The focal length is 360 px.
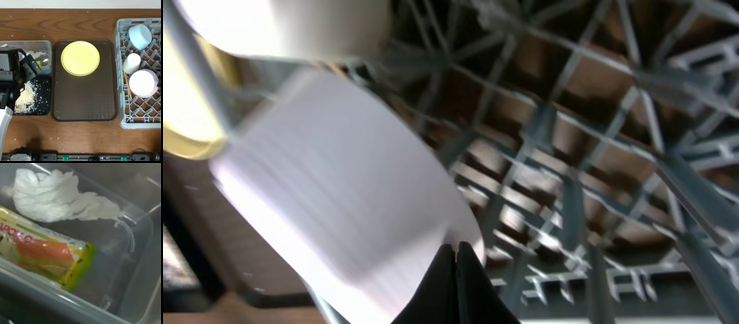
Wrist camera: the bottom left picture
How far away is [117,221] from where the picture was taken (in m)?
0.344

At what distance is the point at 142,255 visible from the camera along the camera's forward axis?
343 millimetres

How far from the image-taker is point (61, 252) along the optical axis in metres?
0.311

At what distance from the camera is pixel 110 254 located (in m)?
0.340

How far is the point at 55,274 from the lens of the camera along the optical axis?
308 mm

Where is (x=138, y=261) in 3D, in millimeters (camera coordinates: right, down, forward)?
(54, 17, 342)

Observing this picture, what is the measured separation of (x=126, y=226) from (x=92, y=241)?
0.037 meters

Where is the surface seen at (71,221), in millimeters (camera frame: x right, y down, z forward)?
(-8, -19, 330)

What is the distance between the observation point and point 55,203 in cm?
31.0

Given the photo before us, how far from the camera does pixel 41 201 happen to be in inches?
12.00

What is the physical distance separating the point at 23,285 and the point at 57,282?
60 millimetres

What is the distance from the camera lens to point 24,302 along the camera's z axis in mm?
297

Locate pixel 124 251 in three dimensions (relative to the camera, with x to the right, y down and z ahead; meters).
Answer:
(0.042, 0.008, 0.345)

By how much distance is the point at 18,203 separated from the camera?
1.010ft
